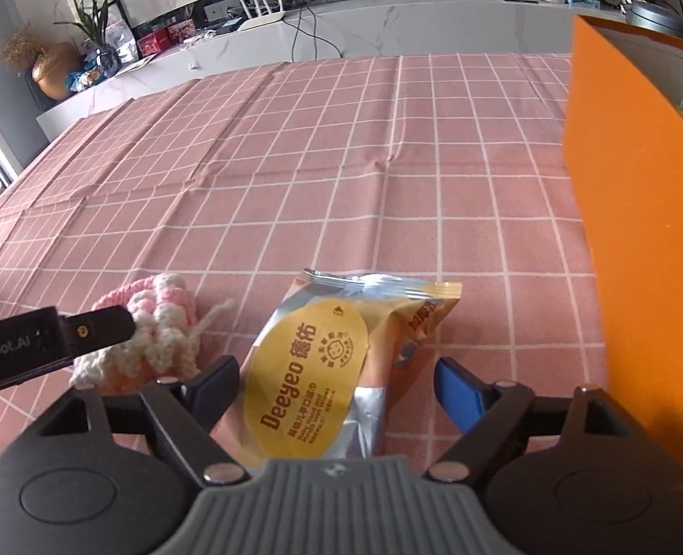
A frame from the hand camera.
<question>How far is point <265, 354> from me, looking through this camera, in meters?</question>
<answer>0.139 meters, roughly.</answer>
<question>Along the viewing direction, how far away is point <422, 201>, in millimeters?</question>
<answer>About 251 millimeters from the camera.</answer>
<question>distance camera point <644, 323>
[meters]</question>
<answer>Depth: 0.115 meters.</answer>
